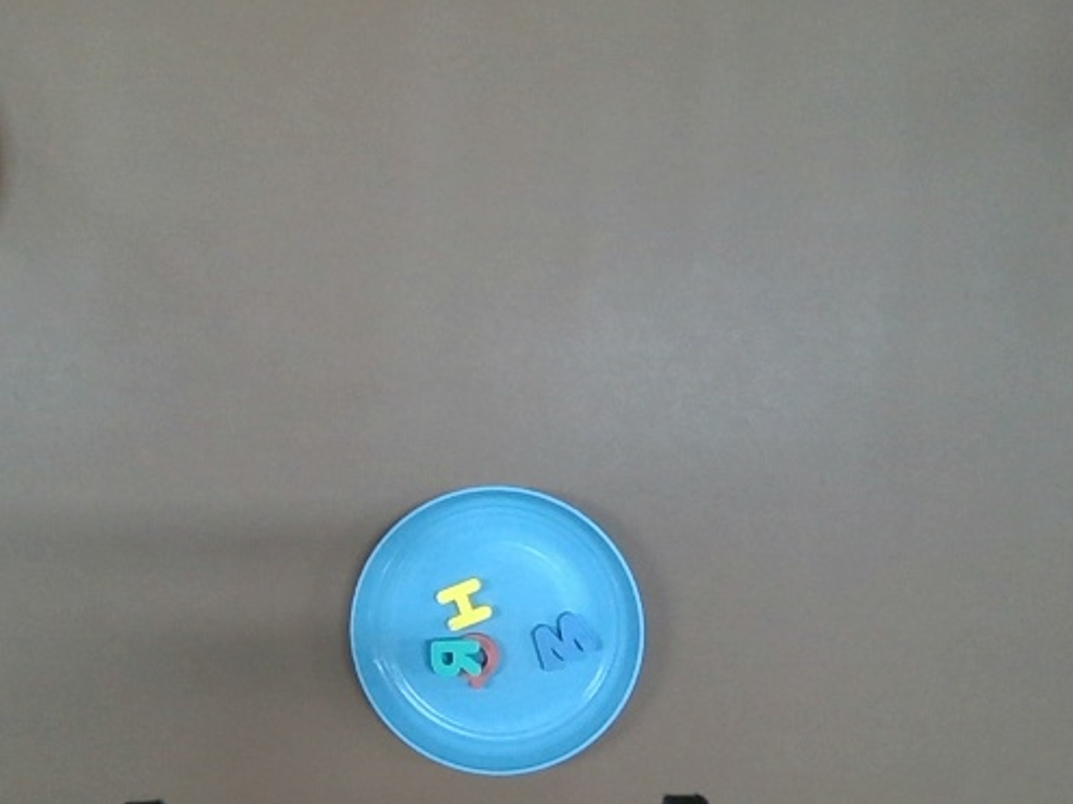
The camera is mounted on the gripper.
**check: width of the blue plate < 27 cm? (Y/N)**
Y

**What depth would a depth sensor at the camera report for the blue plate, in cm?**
approximately 58.1 cm

